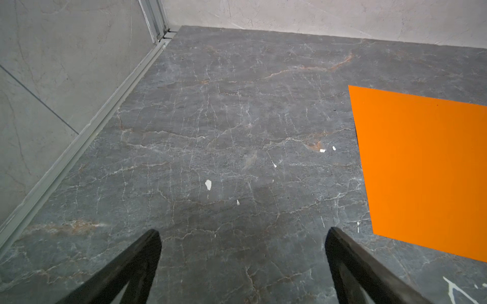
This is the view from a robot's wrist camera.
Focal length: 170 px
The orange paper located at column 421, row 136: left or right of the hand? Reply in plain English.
right
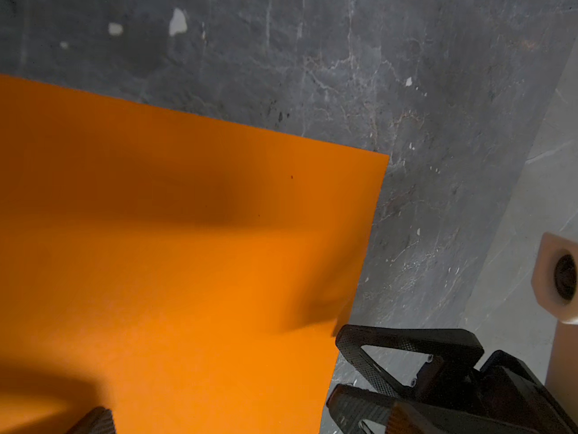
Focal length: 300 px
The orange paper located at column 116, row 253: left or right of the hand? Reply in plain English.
left
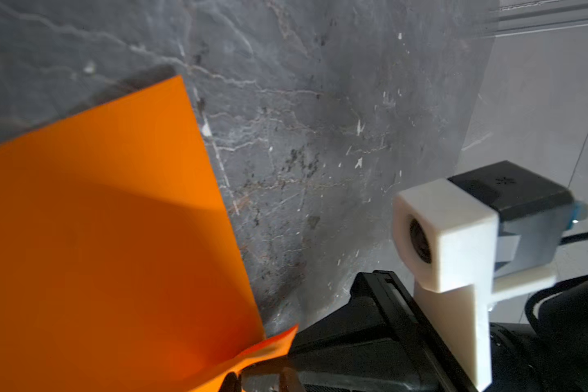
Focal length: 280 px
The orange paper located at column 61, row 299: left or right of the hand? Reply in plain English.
left
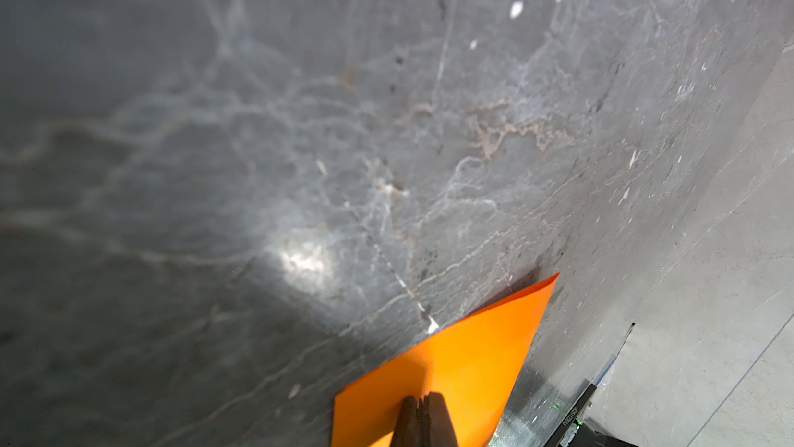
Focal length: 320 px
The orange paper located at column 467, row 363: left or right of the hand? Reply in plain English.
right
